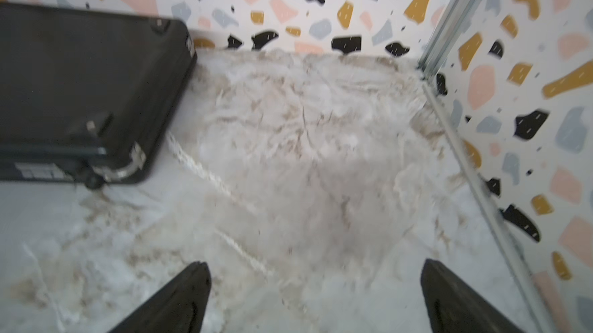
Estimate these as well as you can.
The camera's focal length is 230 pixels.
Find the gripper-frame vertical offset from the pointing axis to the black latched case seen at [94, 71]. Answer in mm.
47 mm up

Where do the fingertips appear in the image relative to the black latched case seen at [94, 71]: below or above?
below

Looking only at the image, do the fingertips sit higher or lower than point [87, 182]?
lower

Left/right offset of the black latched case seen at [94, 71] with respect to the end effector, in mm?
231 mm to the left

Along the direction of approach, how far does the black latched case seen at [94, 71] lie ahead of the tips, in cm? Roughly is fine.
17 cm

